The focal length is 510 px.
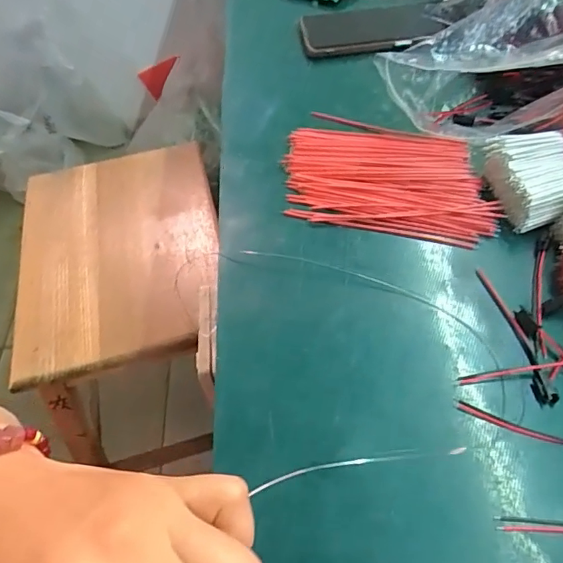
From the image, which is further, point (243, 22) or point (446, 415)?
point (243, 22)

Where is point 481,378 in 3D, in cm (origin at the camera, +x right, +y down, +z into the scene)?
(12.0, 5.8, 30.8)

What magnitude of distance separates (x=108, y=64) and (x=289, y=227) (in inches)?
48.29

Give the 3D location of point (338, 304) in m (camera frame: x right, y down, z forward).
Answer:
(0.038, 0.015, 0.343)

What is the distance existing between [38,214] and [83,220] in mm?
60

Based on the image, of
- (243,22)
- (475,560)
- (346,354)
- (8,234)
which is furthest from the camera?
(8,234)

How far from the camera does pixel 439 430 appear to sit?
11.45 inches

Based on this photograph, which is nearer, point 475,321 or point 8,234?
point 475,321

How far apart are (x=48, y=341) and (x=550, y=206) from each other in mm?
517

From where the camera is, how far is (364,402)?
11.96 inches

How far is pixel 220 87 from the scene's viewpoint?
48.60 inches

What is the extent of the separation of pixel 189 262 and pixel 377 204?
332 millimetres

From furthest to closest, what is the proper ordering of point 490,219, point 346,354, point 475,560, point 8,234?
point 8,234, point 490,219, point 346,354, point 475,560

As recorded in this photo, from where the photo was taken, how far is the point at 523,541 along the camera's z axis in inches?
10.06

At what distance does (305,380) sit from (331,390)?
0.02m

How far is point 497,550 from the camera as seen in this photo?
0.25 m

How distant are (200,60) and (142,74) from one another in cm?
22.1

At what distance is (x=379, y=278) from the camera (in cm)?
35.4

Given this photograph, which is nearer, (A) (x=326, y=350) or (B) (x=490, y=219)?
(A) (x=326, y=350)

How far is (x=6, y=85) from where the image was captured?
1.41 m

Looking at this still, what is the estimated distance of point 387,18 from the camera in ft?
1.77

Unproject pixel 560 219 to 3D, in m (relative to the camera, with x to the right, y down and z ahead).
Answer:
(0.196, -0.044, 0.361)

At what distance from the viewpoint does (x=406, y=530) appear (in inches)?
10.17
